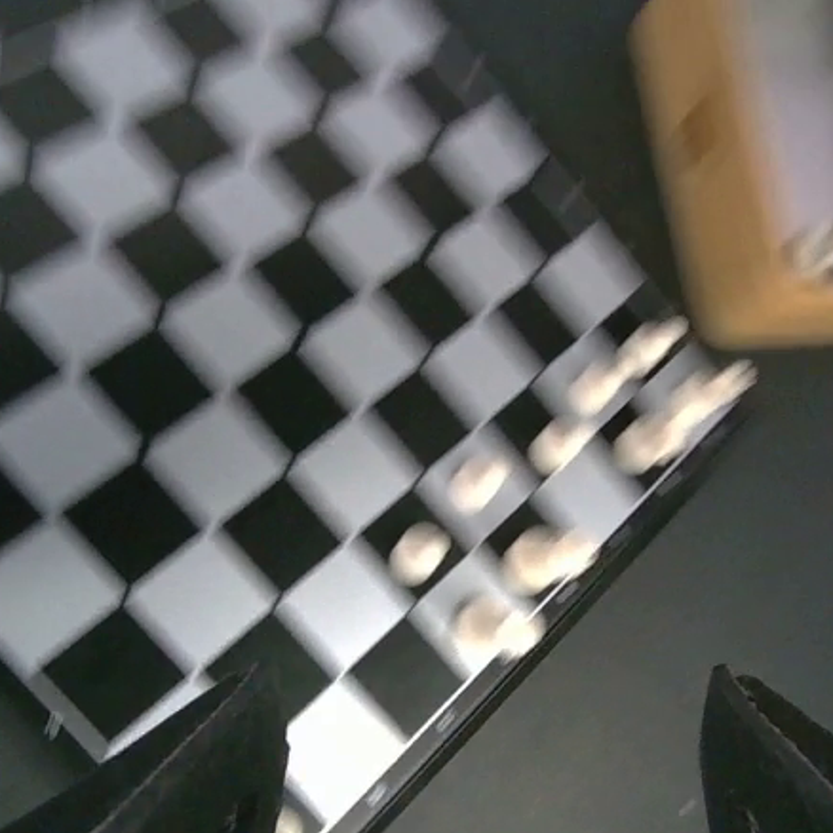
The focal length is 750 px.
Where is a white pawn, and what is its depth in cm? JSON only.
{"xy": [423, 546], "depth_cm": 25.3}
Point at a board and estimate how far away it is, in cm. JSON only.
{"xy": [236, 261], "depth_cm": 25.5}
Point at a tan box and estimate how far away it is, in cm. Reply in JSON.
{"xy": [769, 90], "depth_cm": 38.2}
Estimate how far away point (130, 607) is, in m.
0.22
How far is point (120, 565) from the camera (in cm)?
22.5
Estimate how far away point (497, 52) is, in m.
0.33
